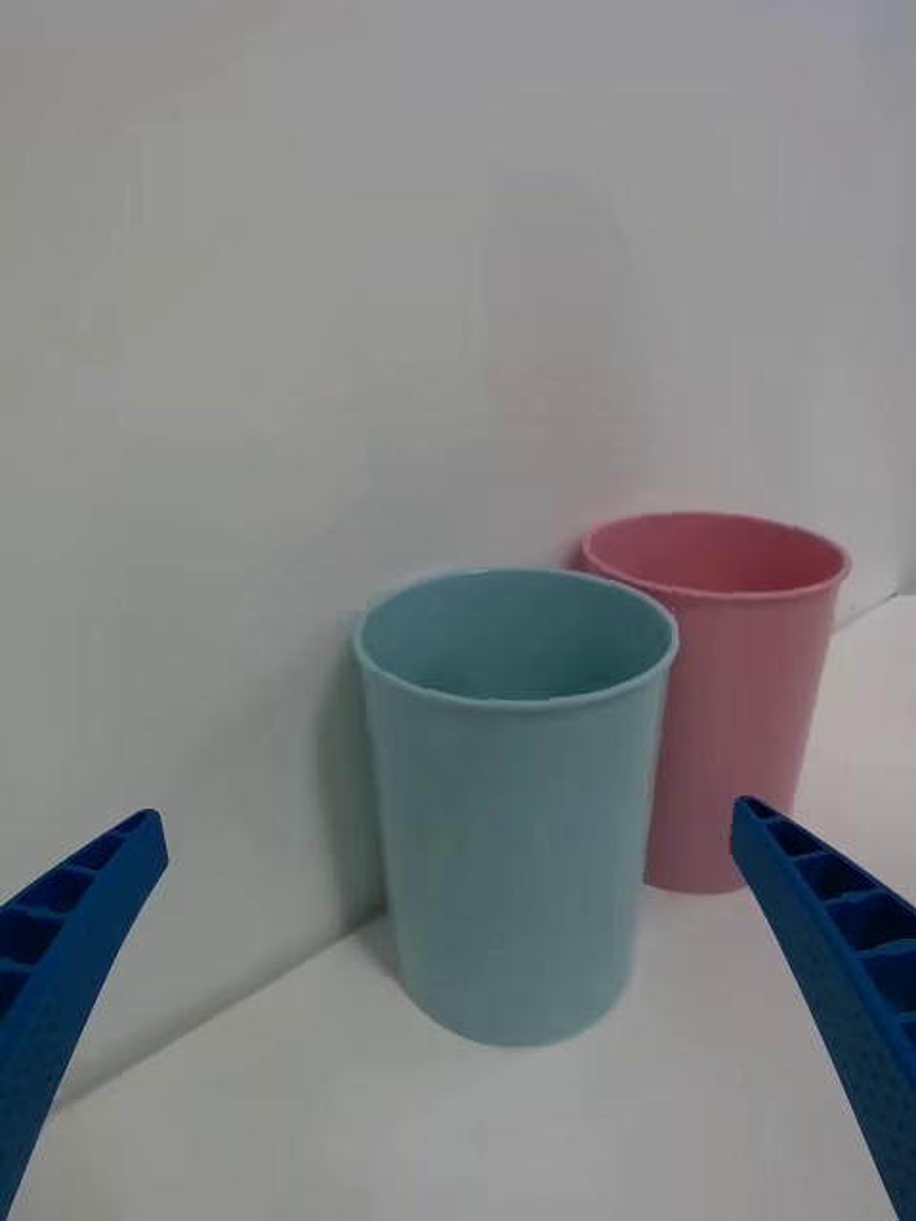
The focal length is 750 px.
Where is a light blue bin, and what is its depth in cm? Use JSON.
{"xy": [514, 756], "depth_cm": 32.7}
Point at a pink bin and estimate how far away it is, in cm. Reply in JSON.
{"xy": [754, 620], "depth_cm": 42.1}
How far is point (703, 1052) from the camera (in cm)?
39.9
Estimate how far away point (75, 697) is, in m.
0.345
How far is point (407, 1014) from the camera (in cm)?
42.8
